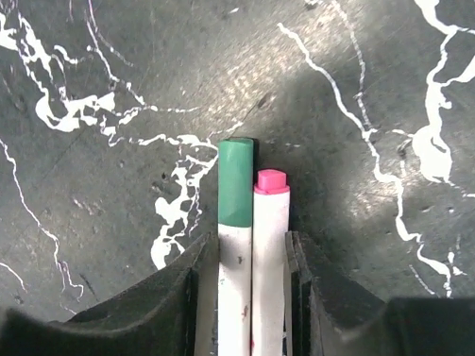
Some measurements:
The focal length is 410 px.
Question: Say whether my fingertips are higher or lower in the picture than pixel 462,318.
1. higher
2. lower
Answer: 1.

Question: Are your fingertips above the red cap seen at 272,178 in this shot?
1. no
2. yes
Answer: 1.

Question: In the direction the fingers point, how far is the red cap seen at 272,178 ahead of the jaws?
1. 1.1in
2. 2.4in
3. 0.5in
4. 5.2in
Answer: 3.

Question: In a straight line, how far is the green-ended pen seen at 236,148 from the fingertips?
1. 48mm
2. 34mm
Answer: 2.

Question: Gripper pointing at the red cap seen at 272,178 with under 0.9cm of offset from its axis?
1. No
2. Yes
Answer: 1.

